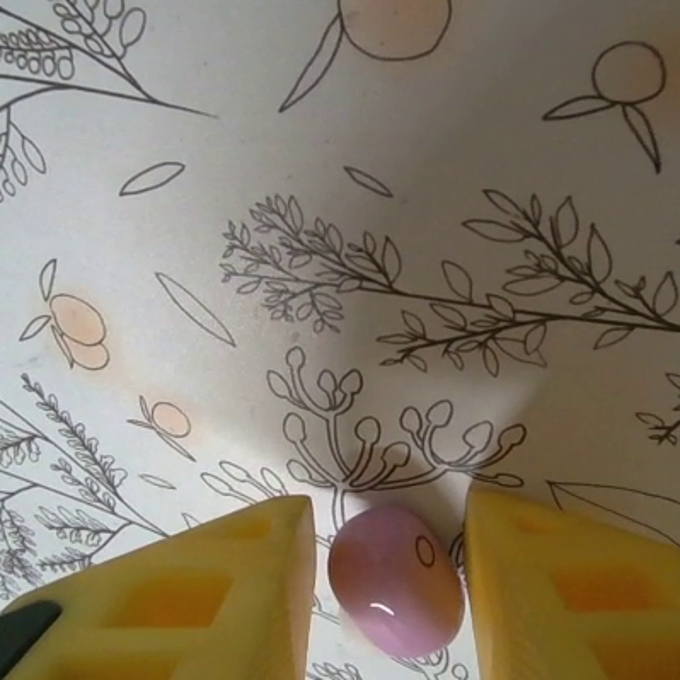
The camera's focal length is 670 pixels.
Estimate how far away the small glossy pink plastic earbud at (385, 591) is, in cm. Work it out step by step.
True size ≈ 1.6 cm
Edge pixels: (350, 618), (443, 549)
Apparent size = √((443 - 350)² + (618 - 549)²) = 116 px
Depth = focal length · true size / apparent size = 670 · 1.6 / 116 = 9.2 cm
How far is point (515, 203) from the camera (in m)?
0.069
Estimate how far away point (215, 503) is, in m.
0.109
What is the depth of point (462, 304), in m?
0.077
